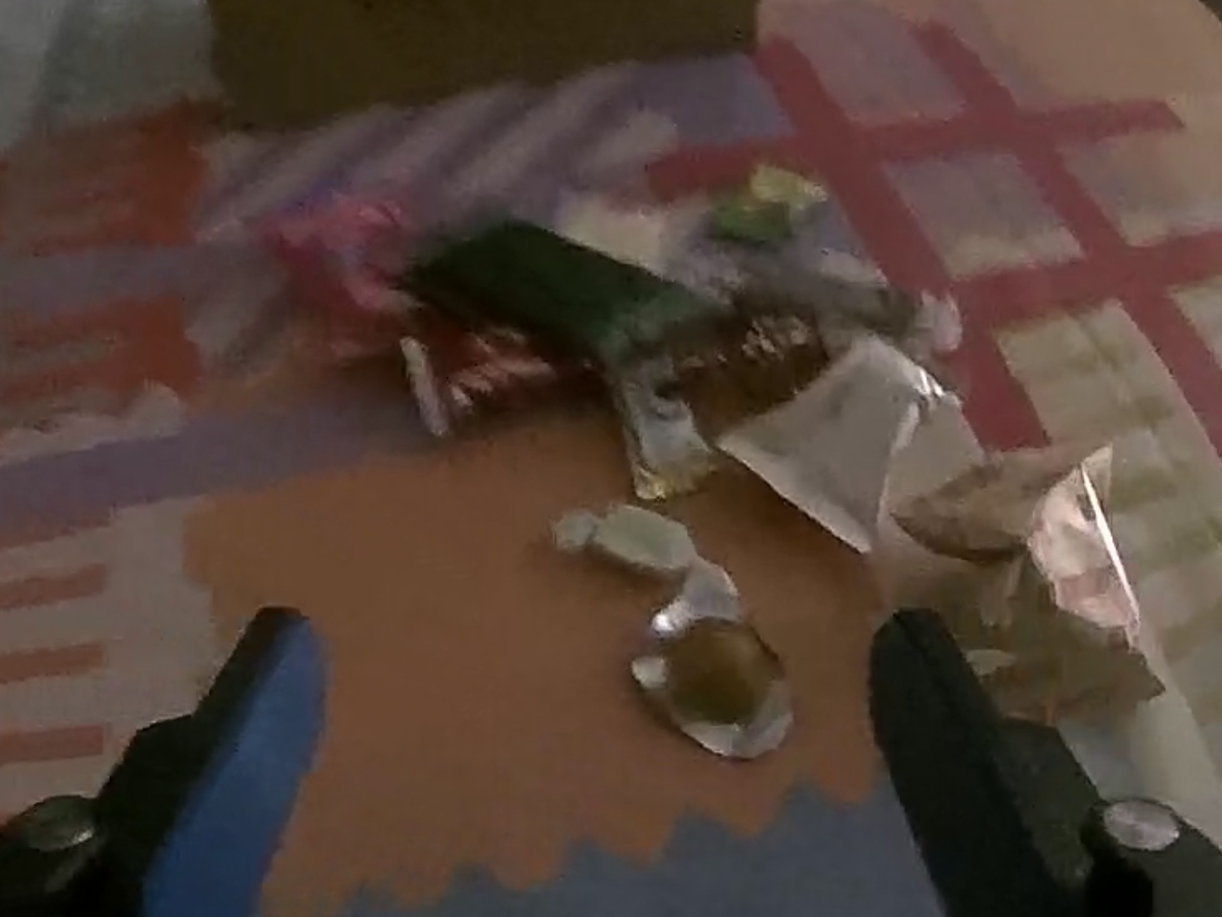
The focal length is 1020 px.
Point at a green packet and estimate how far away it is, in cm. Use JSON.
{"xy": [585, 303], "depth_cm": 30.3}
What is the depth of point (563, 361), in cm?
30.1
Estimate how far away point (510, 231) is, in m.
0.334
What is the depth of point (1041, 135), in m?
0.405
